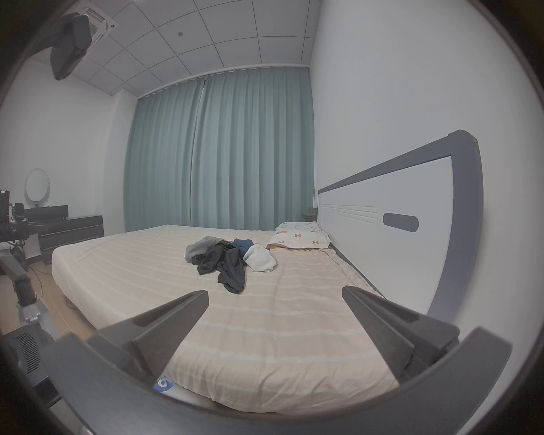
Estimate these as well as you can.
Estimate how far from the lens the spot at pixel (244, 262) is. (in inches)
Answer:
27.3 in
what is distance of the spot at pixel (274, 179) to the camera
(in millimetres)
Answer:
1863 mm
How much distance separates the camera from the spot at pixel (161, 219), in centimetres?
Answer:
200.3 cm
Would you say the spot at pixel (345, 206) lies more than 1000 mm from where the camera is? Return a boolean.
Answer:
False
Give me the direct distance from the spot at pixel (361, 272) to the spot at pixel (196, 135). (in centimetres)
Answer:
241.2 cm
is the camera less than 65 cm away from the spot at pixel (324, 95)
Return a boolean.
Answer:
False
